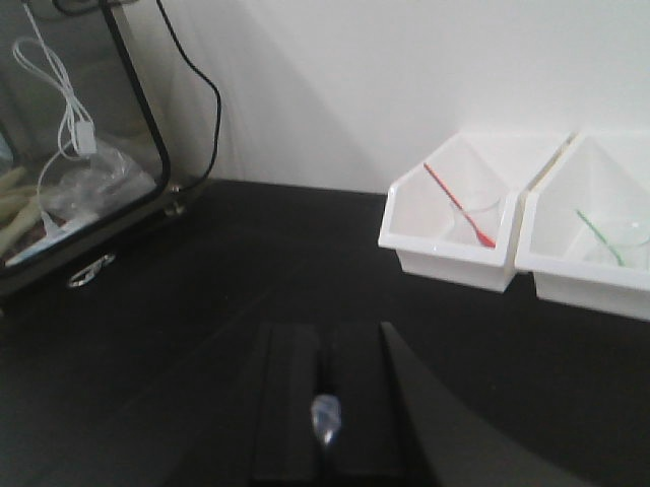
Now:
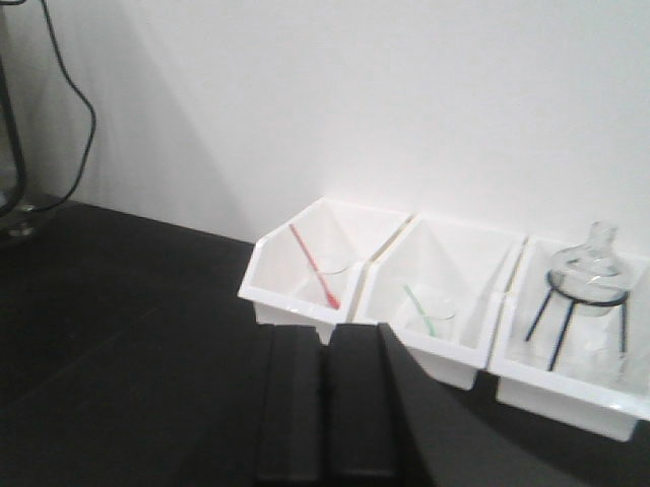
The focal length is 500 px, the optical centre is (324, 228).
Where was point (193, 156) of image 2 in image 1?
[315, 114]
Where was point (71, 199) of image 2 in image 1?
[212, 176]
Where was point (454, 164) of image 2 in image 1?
[623, 56]
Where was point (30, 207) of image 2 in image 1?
[177, 187]
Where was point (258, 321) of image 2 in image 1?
[404, 269]
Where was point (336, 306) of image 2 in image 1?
[492, 245]
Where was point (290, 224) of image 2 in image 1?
[425, 165]
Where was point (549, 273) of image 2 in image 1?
out of view
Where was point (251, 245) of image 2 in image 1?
[387, 196]
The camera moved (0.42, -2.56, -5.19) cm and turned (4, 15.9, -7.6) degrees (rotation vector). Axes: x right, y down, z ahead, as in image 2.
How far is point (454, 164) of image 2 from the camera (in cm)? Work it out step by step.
In image 1: (623, 56)
Lens distortion: small
Corrected for the turn = (623, 56) rotated by (-4, -15.9, 7.6) degrees = (469, 138)
Disparity in y = 138 - 164 = -26 px
Pixels from centre = 138 - 228 = -90 px
Depth = (focal length × move down - pixels from centre × move ahead) / disparity = (500 × (-2.56) - (-90) × (-5.19)) / (-26) = (-1280 - 467.1) / (-26) = -1747.1 / (-26) = 67.2 cm
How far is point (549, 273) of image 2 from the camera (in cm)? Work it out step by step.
In image 1: out of view, so can't triangulate
Depth ≈ 54.4 cm
